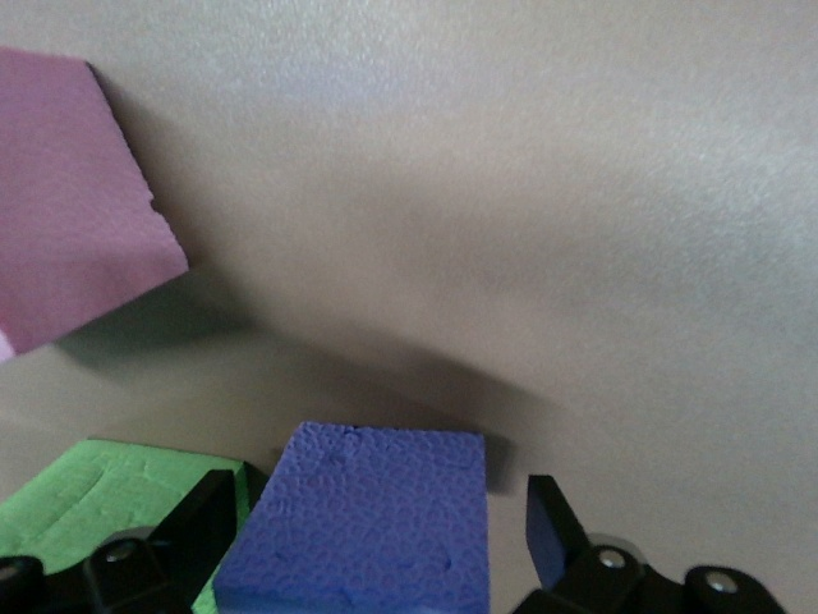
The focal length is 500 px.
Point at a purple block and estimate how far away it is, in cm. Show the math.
Pixel: (367, 523)
Edges: (249, 518), (486, 518)
Size in the image = 486 − 249 = 237 px
True size ≈ 5.8 cm
Depth = focal length × true size ÷ size in the image = 500 × 5.8 ÷ 237 = 12.2 cm
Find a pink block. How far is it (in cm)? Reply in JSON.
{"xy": [86, 246], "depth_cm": 11.2}
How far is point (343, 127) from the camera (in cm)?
12.7
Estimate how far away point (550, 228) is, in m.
0.13
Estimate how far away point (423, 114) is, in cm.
12.4
